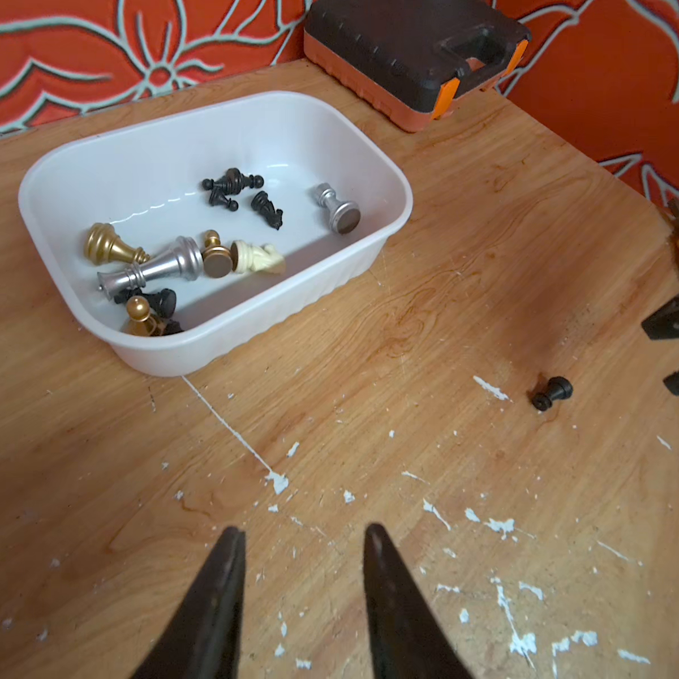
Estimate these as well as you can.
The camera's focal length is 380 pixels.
Q: In this frame rotated by 180 degrees, is the black pawn at (557, 392) to the left or right of the gold pawn at (104, 248)?
A: left
Q: Placing a thin print of this photo face down on a lightbox and looking down through the paper, which side would the gold pawn at (104, 248) appear on: left or right?
A: right
